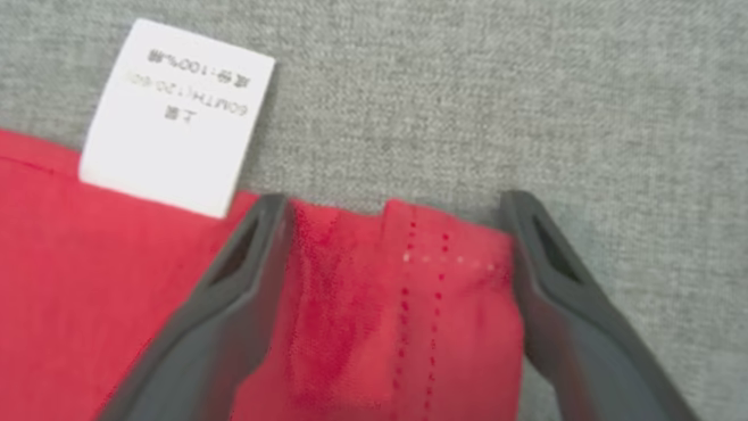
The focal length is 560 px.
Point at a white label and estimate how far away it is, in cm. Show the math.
Location: (177, 109)
Edge pixels: (150, 199), (200, 37)
Size in pixels = √((200 - 150)² + (199 - 37)²) = 170 px
Real size ≈ 3.1 cm
Distance from the camera = focal length · real size / size in pixels = 560 · 3.1 / 170 = 10.2 cm
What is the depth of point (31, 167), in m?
0.102
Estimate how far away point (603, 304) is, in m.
0.078
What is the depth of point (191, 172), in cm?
9.9
